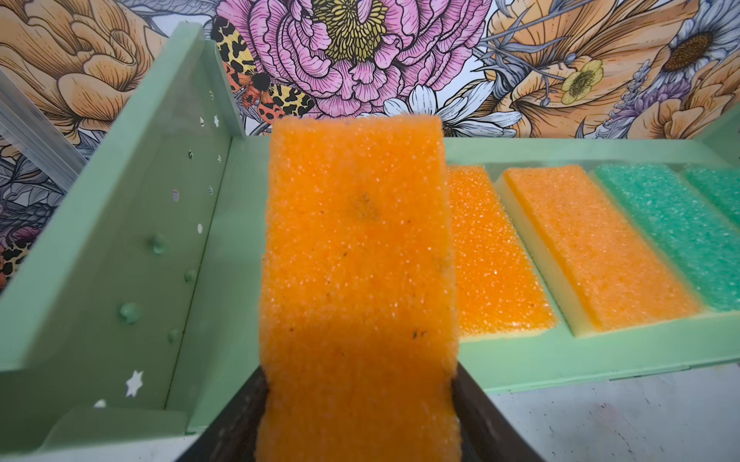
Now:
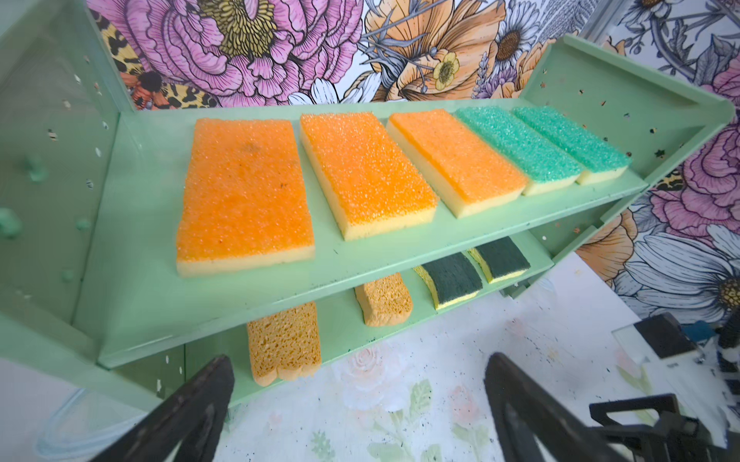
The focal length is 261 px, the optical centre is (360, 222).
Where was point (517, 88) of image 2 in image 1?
[684, 107]
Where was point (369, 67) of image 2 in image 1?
[481, 75]
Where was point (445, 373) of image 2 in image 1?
hidden
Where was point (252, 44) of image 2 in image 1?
[357, 48]
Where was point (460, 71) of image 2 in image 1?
[603, 83]
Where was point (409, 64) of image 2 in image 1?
[534, 72]
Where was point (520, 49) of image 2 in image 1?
[708, 56]
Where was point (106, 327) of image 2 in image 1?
[196, 396]
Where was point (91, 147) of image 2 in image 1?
[205, 188]
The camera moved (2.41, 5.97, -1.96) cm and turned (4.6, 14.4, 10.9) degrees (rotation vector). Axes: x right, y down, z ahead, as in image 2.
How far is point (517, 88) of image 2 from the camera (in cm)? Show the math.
Same point in image 1: (684, 107)
Lens distortion: small, but non-square pixels can throw off triangulation
Depth by eye ≈ 62.9 cm
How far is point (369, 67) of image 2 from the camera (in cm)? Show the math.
Same point in image 1: (481, 75)
Lens distortion: small, but non-square pixels can throw off triangulation
Depth by eye ≈ 46.4 cm
